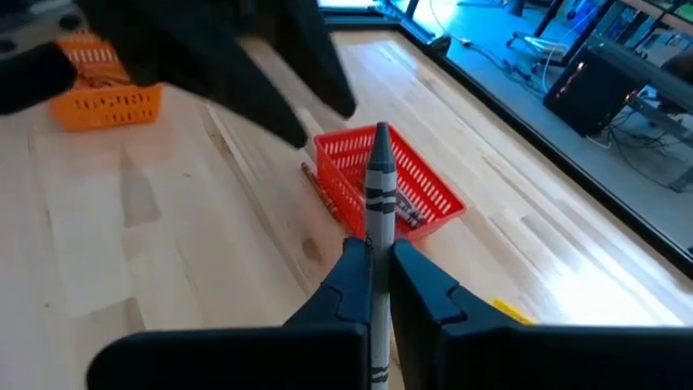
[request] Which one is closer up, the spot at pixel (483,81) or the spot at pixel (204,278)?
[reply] spot at pixel (204,278)
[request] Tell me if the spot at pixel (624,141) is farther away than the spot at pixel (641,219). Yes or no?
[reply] yes
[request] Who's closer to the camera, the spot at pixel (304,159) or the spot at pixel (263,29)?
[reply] spot at pixel (263,29)
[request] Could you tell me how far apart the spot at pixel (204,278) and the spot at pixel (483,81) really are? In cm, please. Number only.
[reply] 306
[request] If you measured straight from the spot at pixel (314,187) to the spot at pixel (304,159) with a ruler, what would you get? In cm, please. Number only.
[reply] 5
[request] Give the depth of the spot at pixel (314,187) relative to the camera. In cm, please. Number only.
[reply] 41
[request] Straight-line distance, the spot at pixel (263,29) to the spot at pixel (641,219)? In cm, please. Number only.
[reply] 62
